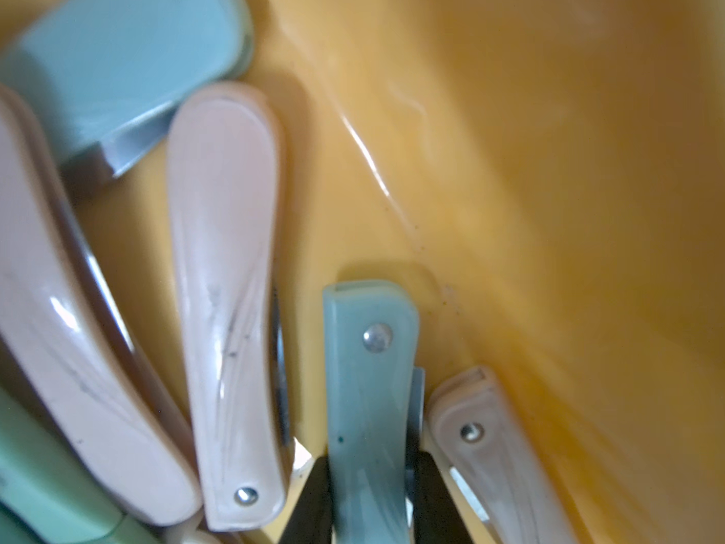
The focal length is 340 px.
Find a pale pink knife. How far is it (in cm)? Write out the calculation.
Location: (507, 468)
Opposite edges: (475, 511), (546, 474)
Size in the image = sqrt((546 - 475)**2 + (511 - 474)**2) = 80 px
Real size ~ 2.1 cm
Distance from the camera = focal length * real size / size in the image = 340 * 2.1 / 80 = 8.9 cm
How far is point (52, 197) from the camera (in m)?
0.06
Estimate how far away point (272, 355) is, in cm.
7.9
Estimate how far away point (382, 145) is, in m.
0.07
